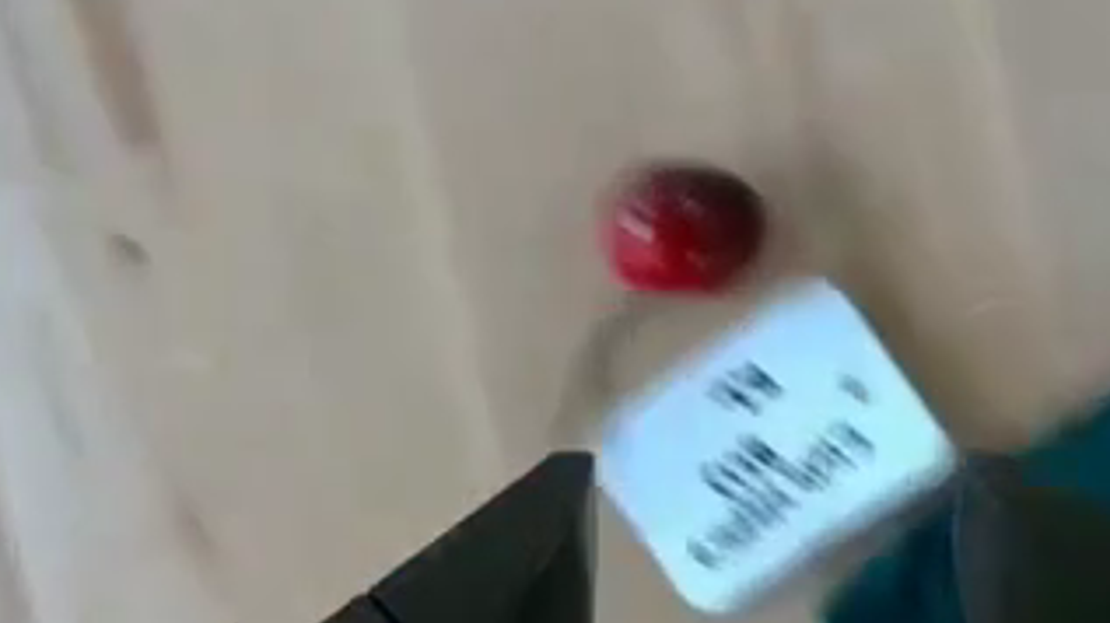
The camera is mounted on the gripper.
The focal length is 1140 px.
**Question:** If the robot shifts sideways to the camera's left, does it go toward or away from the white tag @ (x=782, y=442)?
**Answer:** away from

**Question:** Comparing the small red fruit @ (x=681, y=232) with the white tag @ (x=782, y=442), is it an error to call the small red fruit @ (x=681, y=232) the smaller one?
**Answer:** no

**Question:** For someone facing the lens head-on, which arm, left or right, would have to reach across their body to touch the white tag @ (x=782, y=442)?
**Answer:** right

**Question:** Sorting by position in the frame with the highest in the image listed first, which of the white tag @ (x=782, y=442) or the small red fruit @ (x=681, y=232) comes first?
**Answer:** the small red fruit

